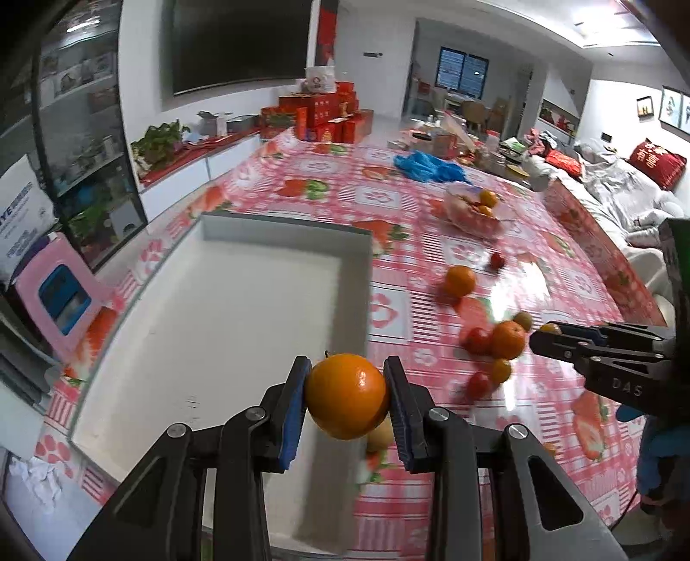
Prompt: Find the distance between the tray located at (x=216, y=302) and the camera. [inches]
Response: Approximately 9.4 inches

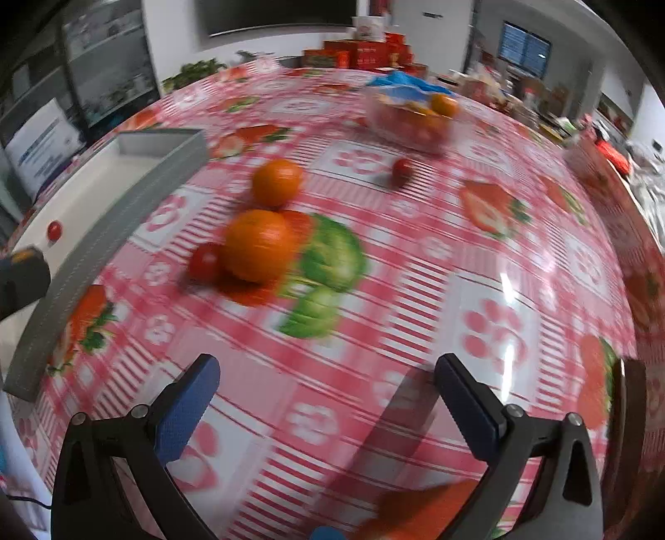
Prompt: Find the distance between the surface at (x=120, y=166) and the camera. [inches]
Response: Approximately 9.1 inches

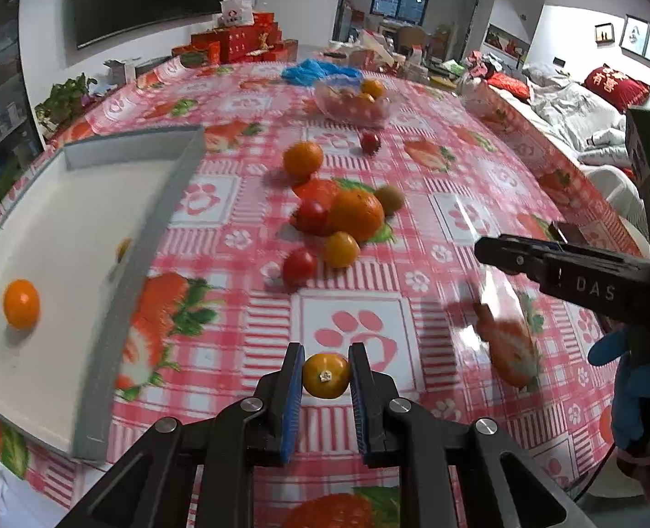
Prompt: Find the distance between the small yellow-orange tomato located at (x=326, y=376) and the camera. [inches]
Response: Approximately 4.1 inches

